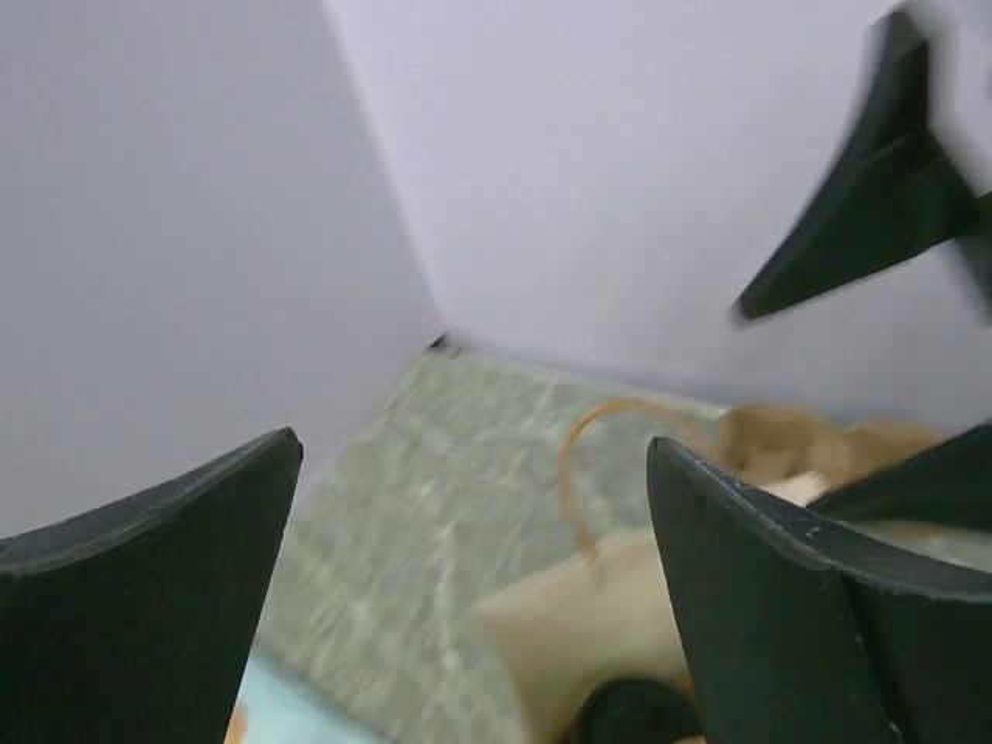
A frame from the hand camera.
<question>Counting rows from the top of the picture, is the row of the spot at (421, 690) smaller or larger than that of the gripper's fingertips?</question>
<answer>larger</answer>
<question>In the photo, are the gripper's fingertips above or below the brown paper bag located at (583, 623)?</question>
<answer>above</answer>
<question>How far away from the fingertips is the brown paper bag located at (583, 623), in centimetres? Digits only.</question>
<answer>28.4</answer>
